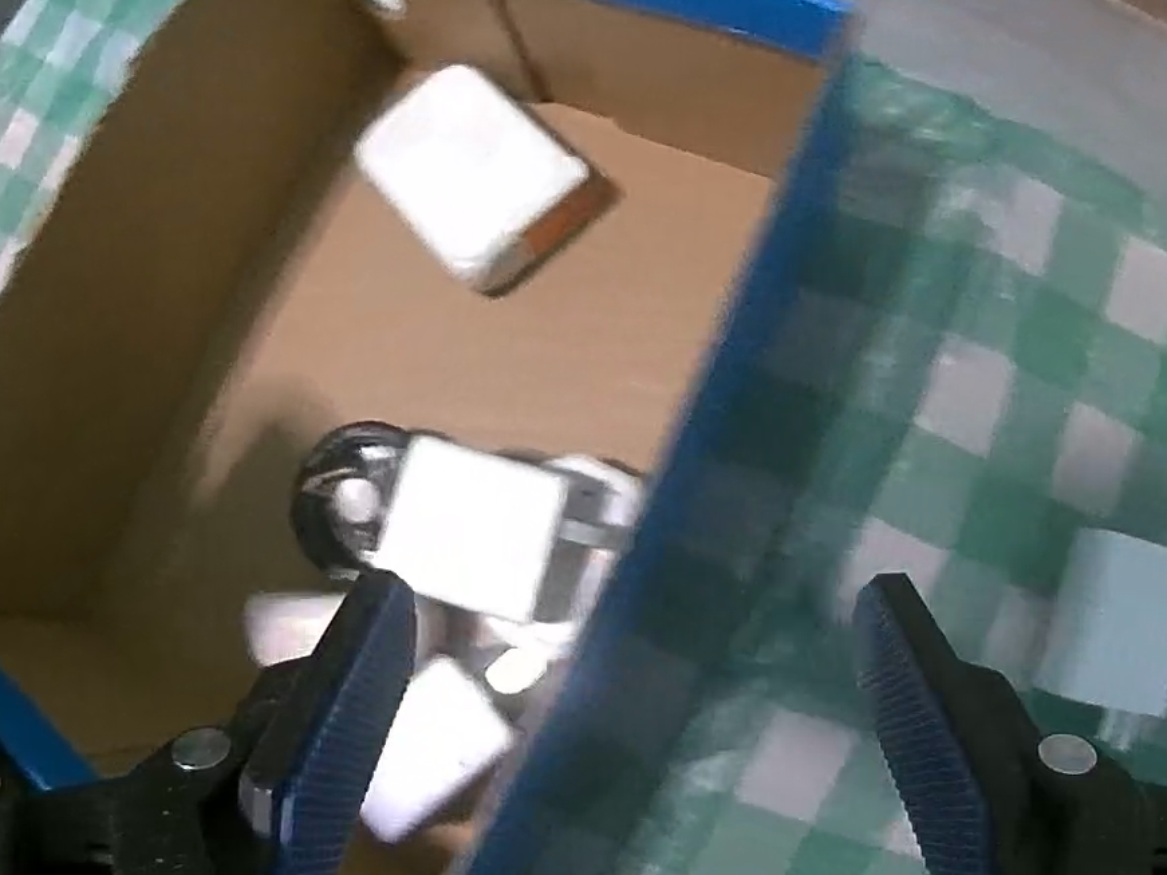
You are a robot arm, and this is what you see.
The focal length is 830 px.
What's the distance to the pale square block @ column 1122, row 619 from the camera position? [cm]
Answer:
23.7 cm
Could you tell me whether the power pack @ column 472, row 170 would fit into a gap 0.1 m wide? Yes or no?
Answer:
yes
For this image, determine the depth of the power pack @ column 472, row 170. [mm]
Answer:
308 mm
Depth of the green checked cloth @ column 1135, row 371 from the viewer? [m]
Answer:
0.272 m
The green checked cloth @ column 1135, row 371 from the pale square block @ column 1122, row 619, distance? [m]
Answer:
0.094 m
